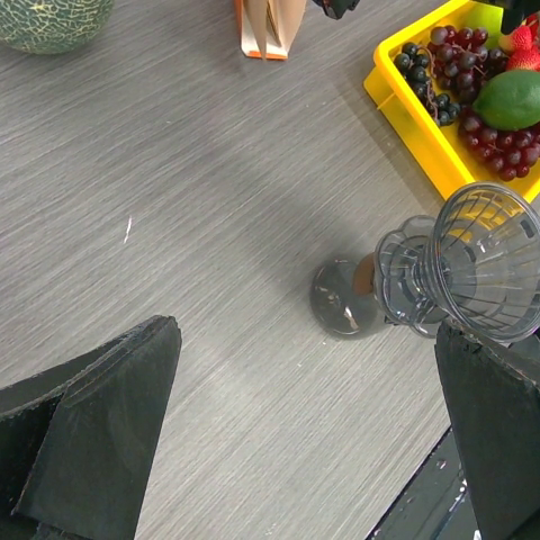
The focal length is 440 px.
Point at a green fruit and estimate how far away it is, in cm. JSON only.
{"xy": [519, 98], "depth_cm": 49.0}
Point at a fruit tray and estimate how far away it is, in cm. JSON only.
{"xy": [451, 168], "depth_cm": 48.7}
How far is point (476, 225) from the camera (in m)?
0.32
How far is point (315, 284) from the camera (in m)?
0.45
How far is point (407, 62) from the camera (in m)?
0.48
